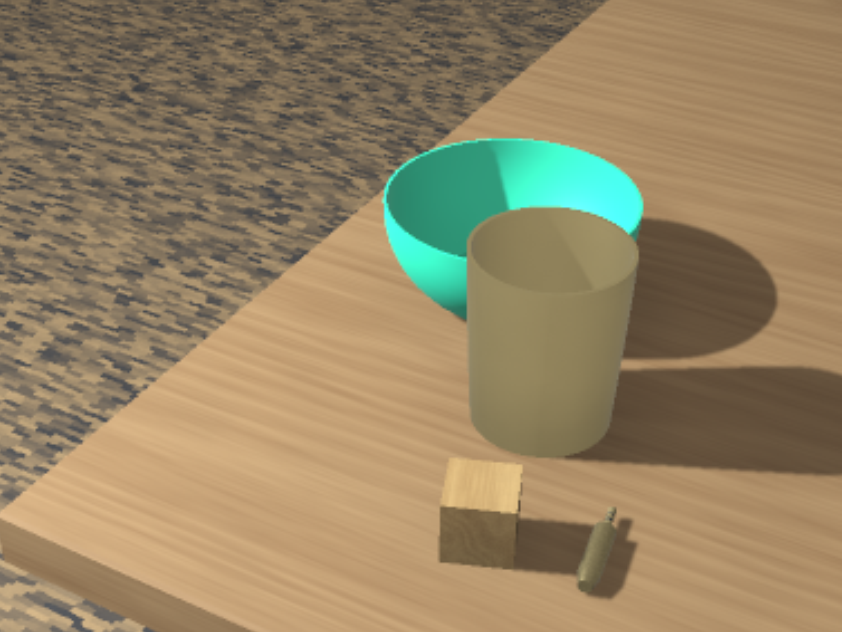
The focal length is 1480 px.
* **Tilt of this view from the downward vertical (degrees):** 56 degrees
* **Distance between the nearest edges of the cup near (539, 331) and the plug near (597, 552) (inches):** 1.7 inches
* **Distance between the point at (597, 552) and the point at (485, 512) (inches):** 1.9 inches
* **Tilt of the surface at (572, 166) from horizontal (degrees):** 84 degrees
